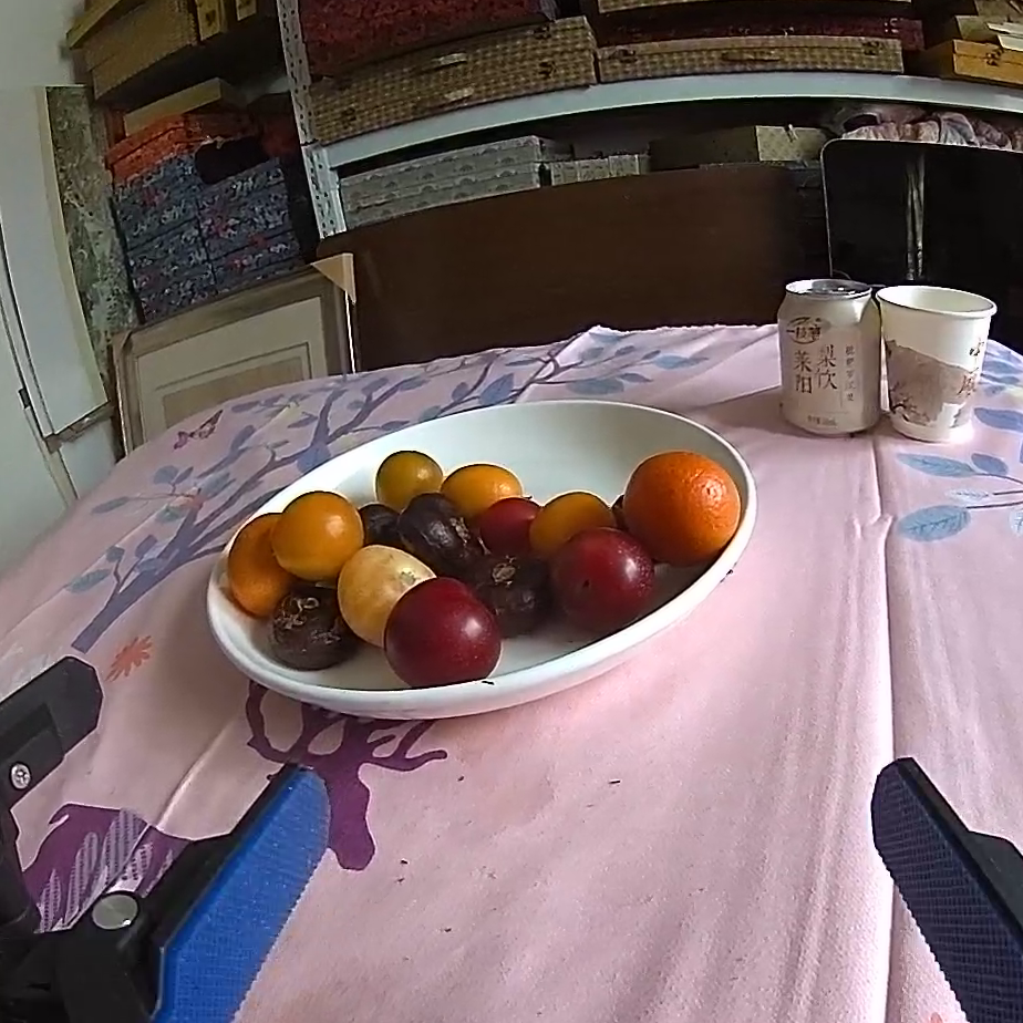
> Would taping a card over the left half of the image leave the white paper cup at (932, 329) mostly uncovered?
yes
> From the viewpoint of someone looking back toward the camera, is the dark chestnut at (311, 639) right of the orange at (681, 504)?
yes
> A point further along the ray from the dark chestnut at (311, 639) past the pale drink can at (828, 323) lies on which side of the pale drink can at (828, 323), left or right?
right
> To bring the pale drink can at (828, 323) to the middle of the view, should the image content be dragged left or right?
left
> If objects were handed over in order from the top of the image to the bottom, which of the white paper cup at (932, 329) or the orange at (681, 504) would be handed over last?
the orange
